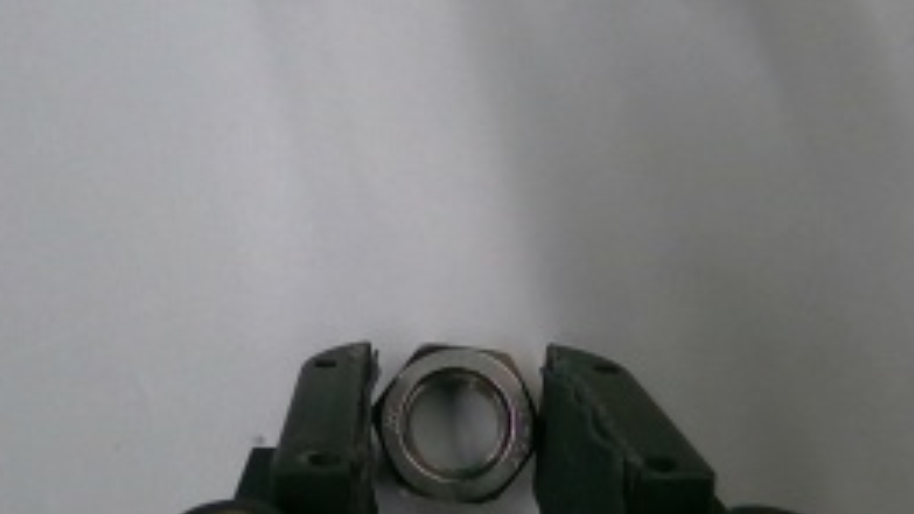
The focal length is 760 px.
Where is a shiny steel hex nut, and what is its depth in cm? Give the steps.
Pixel: (439, 365)
Opposite edges: (455, 347), (455, 498)
Apparent size = 498 - 347 = 151 px
Actual size ≈ 2.0 cm
Depth = focal length * actual size / apparent size = 760 * 2.0 / 151 = 10.1 cm
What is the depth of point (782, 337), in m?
0.112
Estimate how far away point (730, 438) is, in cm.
11.1
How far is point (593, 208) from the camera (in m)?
0.117
